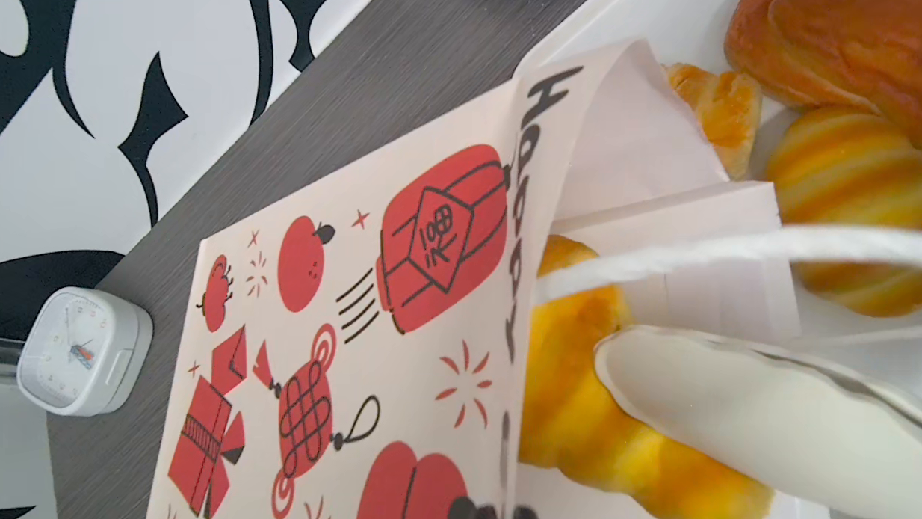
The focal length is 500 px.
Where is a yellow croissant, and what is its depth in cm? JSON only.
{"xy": [618, 459], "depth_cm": 16.1}
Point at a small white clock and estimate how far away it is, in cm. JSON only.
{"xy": [85, 347], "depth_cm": 41.8}
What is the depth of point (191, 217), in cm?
46.7
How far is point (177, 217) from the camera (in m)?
0.477
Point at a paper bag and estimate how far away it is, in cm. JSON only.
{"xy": [344, 407], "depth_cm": 15.3}
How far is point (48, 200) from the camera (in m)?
0.456
